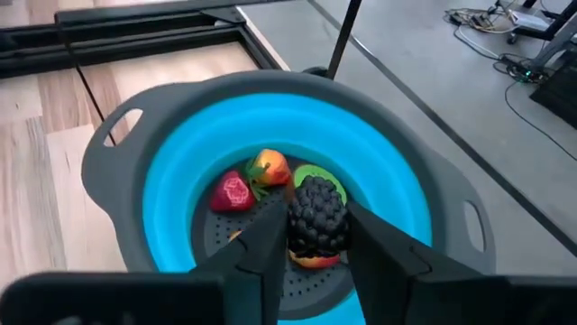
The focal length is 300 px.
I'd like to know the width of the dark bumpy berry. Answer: That'd be about 0.7 in.
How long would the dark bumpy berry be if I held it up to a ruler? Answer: Roughly 1.0 in at its longest.
